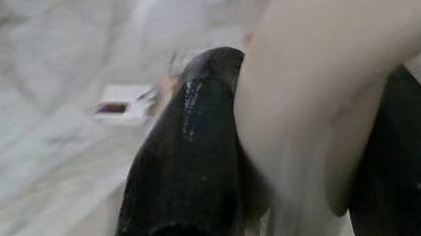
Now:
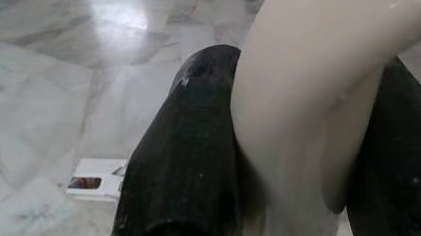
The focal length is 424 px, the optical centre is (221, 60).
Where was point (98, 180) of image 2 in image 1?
[124, 105]
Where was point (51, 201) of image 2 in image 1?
[81, 125]
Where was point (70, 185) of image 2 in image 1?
[98, 110]
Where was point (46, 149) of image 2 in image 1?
[73, 77]
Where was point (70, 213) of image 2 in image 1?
[100, 137]
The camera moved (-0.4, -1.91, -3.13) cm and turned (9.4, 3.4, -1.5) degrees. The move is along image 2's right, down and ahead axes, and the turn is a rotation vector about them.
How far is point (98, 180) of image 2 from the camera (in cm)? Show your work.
In image 1: (124, 105)
Lens distortion: small
With the camera's turn undone = (124, 105) rotated by (-9.4, -3.4, 1.5) degrees = (91, 176)
Parallax in x = 91 - 98 = -7 px, too small to triangulate
Depth ≈ 103.7 cm
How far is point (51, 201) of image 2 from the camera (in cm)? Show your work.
In image 1: (81, 125)
Lens distortion: small
With the camera's turn undone = (81, 125) rotated by (-9.4, -3.4, 1.5) degrees = (43, 197)
Parallax in x = 43 - 51 = -8 px, too small to triangulate
Depth ≈ 103.6 cm
